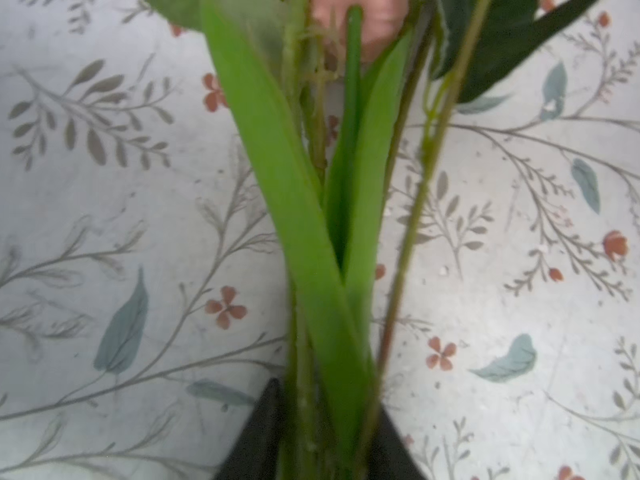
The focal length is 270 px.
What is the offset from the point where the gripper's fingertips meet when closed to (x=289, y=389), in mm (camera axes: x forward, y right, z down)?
(2, -10, 0)

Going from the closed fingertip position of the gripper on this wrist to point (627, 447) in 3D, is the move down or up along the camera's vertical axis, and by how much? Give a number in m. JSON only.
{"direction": "down", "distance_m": 0.026}

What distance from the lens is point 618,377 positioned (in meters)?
0.110

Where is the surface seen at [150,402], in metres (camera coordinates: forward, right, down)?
(0.094, -0.060, 0.054)

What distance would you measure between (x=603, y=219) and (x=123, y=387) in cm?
19.9

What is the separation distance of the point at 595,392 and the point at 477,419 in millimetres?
50

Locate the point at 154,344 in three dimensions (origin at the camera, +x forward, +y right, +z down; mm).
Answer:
(96, -59, 35)

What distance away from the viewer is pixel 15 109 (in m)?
0.099

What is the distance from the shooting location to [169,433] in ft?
0.307

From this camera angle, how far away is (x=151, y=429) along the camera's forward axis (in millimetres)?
93

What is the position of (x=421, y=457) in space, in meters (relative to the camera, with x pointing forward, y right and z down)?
(0.100, 0.037, 0.076)

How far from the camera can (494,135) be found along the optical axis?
0.115m

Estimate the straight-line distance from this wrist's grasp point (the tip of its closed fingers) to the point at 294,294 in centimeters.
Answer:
3.3

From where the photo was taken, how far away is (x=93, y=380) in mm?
93

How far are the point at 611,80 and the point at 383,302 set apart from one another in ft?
0.459

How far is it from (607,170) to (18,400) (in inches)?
9.54

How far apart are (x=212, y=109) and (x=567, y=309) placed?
0.161 meters

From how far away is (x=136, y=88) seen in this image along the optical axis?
0.103m

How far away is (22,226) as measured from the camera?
95mm

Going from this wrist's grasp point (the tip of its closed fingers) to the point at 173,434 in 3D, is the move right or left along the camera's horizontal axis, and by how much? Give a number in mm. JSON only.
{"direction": "left", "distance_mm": 50}

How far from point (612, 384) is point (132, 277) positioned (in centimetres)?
19.1

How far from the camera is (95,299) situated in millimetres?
95
